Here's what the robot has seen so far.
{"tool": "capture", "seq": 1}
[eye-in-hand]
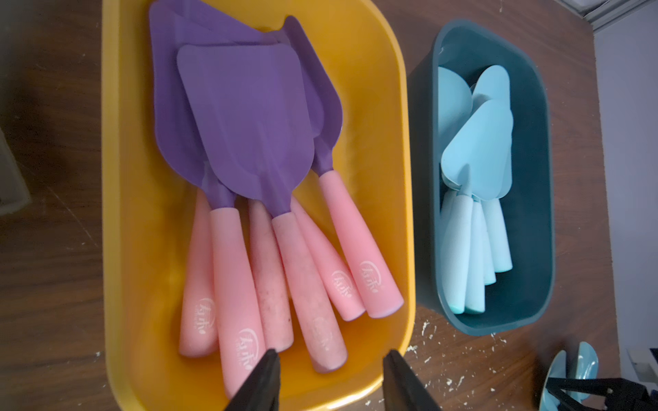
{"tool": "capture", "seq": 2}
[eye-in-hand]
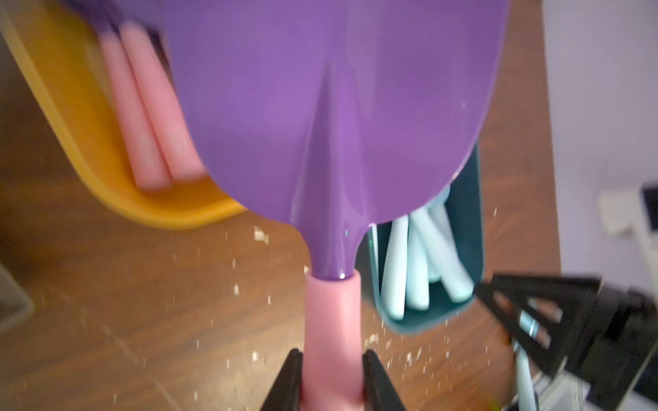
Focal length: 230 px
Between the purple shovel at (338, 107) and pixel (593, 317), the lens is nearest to the purple shovel at (338, 107).
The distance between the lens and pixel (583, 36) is 44.5 cm.
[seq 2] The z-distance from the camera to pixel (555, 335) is 16.7 cm.
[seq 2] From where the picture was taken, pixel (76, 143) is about 13.4 cm away.
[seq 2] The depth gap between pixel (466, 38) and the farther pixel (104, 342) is 11.9 cm.
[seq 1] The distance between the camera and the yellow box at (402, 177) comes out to 16.6 cm.
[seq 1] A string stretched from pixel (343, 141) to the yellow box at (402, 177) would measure 7.3 cm.
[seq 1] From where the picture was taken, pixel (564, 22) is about 43.5 cm away.
